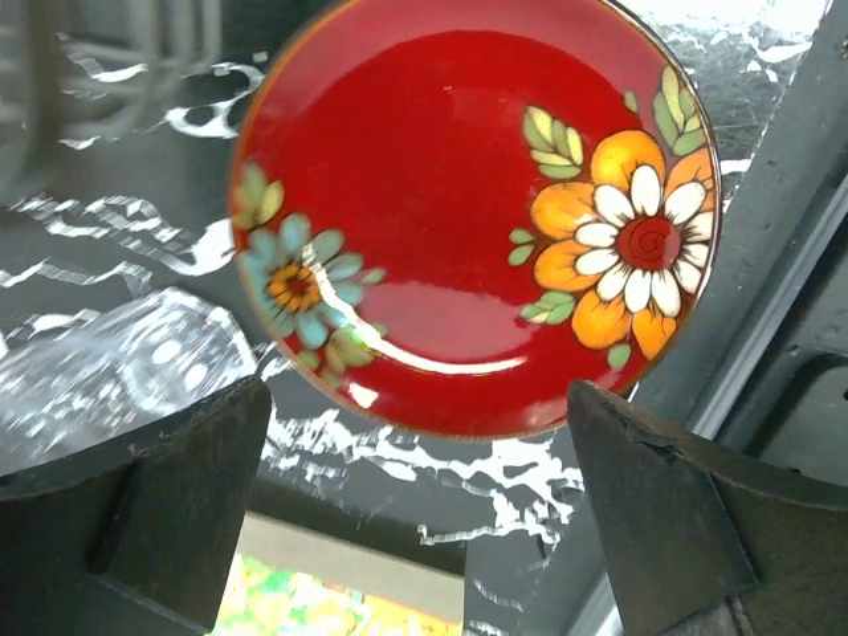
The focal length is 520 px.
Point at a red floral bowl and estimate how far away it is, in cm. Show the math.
Position in the image: (464, 199)
Edge pixels: (232, 219), (720, 219)
Span in pixels = 720 - 232 = 488 px
Actual span ≈ 15.6 cm
Distance from the camera = focal length × actual span / span in pixels = 520 × 15.6 / 488 = 16.6 cm
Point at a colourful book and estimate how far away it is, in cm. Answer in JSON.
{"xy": [343, 604], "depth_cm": 25.2}
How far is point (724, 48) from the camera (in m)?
0.15
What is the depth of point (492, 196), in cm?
17.4
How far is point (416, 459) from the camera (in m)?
0.24
